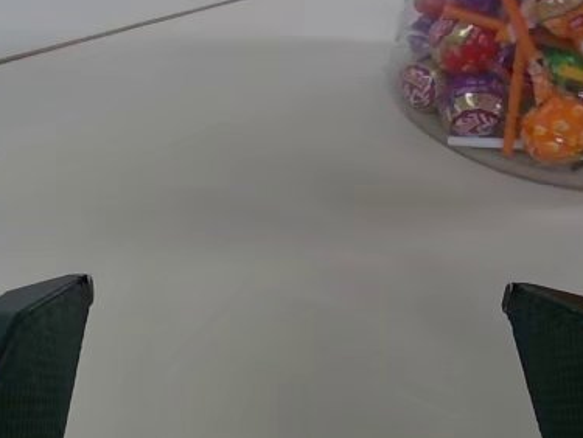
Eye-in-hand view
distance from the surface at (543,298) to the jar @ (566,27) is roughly 15.4 centimeters
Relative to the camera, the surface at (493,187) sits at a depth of 24.5 centimeters.
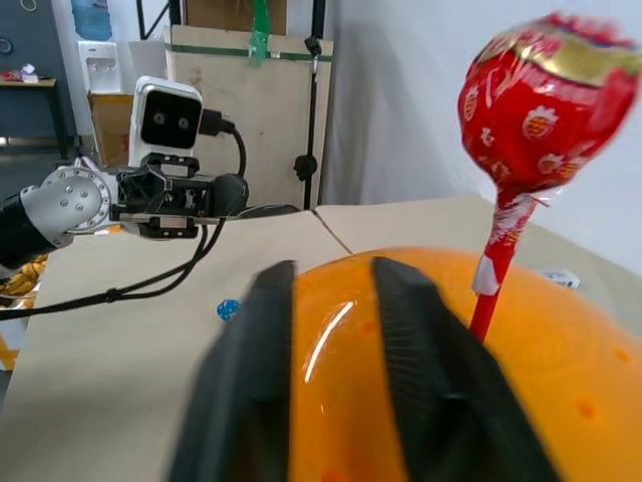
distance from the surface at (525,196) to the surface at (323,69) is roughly 99.1 centimeters
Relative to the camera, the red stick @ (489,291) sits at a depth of 10.0 centimeters.
